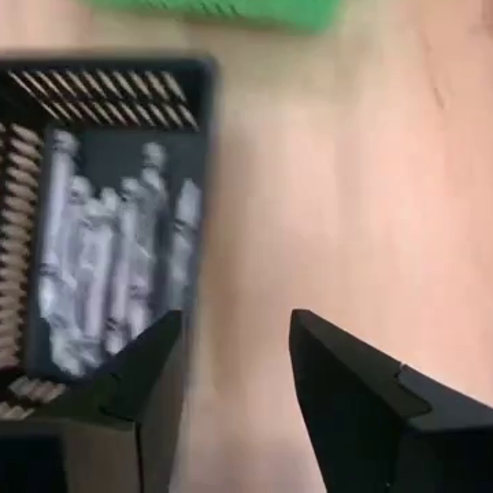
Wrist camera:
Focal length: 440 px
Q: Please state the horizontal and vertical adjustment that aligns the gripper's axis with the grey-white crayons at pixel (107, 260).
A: 5.4 centimeters to the left and 2.3 centimeters down
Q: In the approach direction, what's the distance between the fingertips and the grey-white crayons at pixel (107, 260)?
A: ~9.9 centimeters
